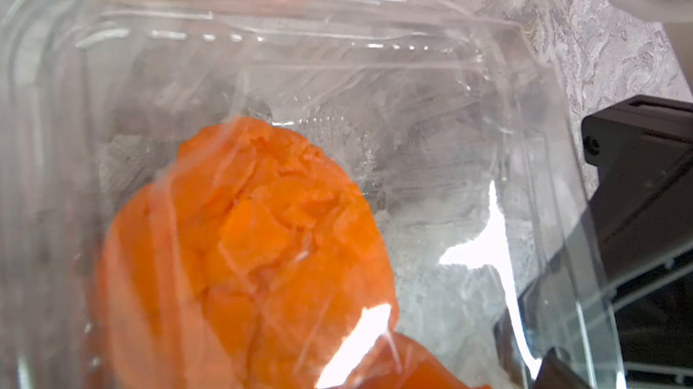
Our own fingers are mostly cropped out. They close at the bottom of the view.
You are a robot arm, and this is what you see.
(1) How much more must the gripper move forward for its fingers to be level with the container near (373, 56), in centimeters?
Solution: Around 13.0 centimeters
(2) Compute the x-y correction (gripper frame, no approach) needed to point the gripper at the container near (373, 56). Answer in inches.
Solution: Right by 0.8 inches / up by 1.1 inches
